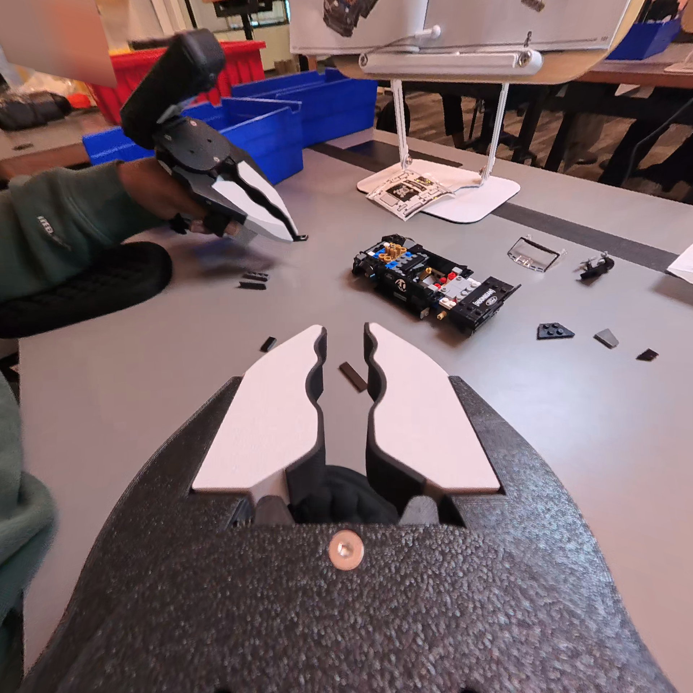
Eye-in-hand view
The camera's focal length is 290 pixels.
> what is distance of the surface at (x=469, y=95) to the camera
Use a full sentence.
As far as I can tell, the surface at (x=469, y=95) is 1607 millimeters from the camera.
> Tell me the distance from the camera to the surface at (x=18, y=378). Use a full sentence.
Measured from the camera, the surface at (x=18, y=378) is 287 millimeters away.
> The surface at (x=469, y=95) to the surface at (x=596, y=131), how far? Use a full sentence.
Between the surface at (x=469, y=95) and the surface at (x=596, y=131), the distance is 902 millimeters.
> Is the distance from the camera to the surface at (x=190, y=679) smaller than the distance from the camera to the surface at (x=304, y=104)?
yes
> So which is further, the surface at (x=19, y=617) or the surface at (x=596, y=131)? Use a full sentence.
Checking the surface at (x=19, y=617) against the surface at (x=596, y=131), the farther from the camera turns out to be the surface at (x=596, y=131).
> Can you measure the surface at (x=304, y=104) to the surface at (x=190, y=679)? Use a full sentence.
Measured in 3D, the distance from the surface at (x=304, y=104) to the surface at (x=190, y=679) is 791 millimeters.
